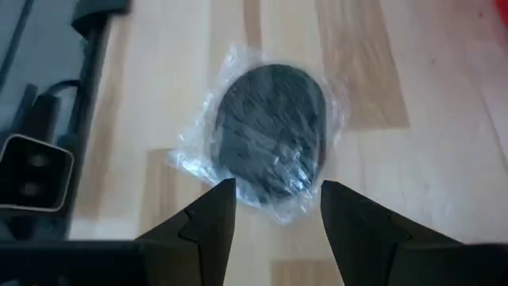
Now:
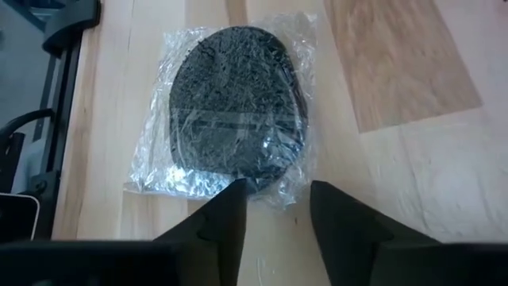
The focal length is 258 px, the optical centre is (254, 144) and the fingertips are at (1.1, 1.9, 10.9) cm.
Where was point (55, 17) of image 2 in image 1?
[86, 0]
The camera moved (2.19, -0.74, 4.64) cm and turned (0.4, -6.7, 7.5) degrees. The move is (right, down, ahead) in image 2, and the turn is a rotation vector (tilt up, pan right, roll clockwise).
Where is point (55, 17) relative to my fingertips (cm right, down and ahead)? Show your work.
Match in image 1: (86, 0)
Lens distortion: small
Corrected for the turn = (86, 0) rotated by (-0.4, 6.7, -7.5) degrees = (111, 32)
Disparity in x = 111 - 55 = 56 px
Pixels from centre = 111 - 254 = -143 px
Depth = (focal length × move right - pixels from centre × move ahead) / disparity = (258 × 2.19 - (-143) × 4.64) / 56 = (565.02 - (-663.52)) / 56 = 1228.54 / 56 = 21.9 cm
Right of the camera = (x - centre x) × depth / focal length = (55 - 254) × 21.9 / 258 = -16.9 cm
Down from the camera = (y - centre y) × depth / focal length = (17 - 144) × 21.9 / 258 = -10.8 cm
From the fingertips = (right, down, depth) - fingertips = (-16.9, -10.8, 21.9) - (1.1, 1.9, 10.9) = (-18.0, -12.7, 11.0) cm
Between the fingers? no
